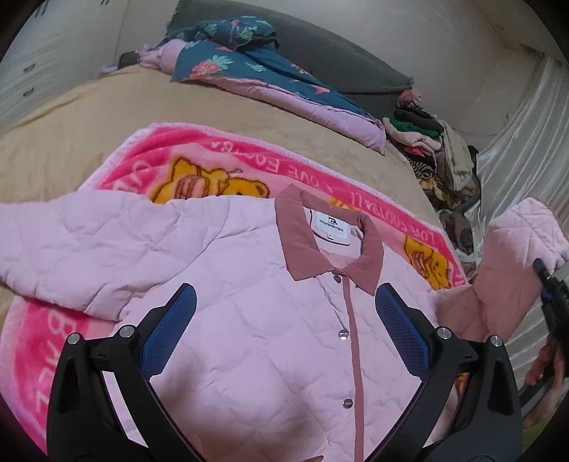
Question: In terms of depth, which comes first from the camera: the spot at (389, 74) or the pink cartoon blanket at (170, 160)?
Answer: the pink cartoon blanket at (170, 160)

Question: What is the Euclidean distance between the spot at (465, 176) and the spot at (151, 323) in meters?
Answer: ~1.875 meters

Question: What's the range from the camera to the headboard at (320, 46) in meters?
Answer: ~1.285 meters

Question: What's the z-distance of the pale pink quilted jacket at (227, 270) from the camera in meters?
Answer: ~0.264 meters

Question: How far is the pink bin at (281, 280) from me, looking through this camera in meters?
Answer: pink bin not found

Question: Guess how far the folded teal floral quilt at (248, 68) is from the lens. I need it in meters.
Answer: ~0.867 meters

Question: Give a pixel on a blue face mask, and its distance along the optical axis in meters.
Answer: no blue face mask visible

